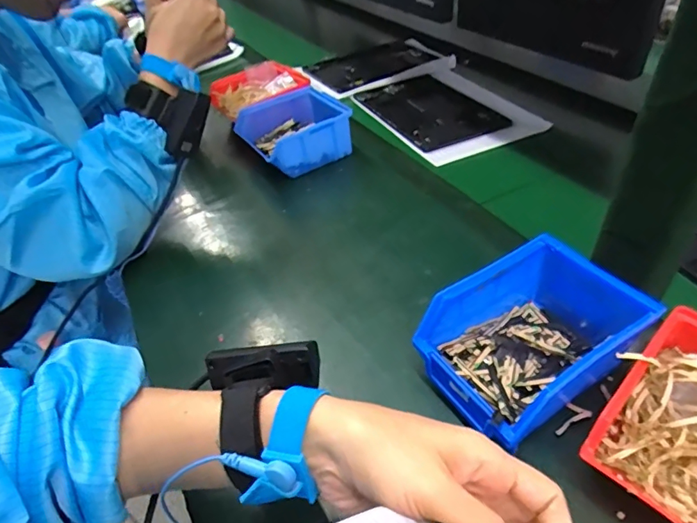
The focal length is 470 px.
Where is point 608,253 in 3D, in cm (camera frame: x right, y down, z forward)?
(20.1, -0.6, 36.1)

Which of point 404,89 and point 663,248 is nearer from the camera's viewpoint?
point 663,248

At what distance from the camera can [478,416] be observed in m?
0.32

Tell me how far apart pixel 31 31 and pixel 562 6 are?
72.1cm

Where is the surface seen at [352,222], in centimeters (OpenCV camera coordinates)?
(0.4, -4.6, 54.7)

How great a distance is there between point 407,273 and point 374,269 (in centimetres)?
3.5

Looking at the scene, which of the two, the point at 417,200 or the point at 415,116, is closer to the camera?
the point at 417,200

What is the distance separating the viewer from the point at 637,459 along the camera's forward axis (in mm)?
313

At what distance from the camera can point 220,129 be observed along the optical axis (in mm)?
711

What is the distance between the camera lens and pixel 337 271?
0.48 m

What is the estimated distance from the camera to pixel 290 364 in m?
0.29

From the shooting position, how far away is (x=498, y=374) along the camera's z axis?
34.7 cm

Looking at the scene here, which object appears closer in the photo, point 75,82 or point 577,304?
point 577,304

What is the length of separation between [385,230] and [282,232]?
0.12m

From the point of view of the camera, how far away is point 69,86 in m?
0.66

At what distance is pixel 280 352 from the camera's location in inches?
11.55

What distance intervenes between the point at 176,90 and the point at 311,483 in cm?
42.2

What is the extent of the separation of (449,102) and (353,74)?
9.75 inches

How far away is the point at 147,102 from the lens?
50.0cm

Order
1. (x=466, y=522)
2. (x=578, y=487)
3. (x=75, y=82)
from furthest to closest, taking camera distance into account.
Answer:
(x=75, y=82) > (x=578, y=487) > (x=466, y=522)

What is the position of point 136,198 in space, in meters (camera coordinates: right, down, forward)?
(-0.219, -0.065, 0.484)

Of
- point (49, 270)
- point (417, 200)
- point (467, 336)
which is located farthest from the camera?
point (417, 200)

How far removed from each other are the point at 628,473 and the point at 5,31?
77.1 cm
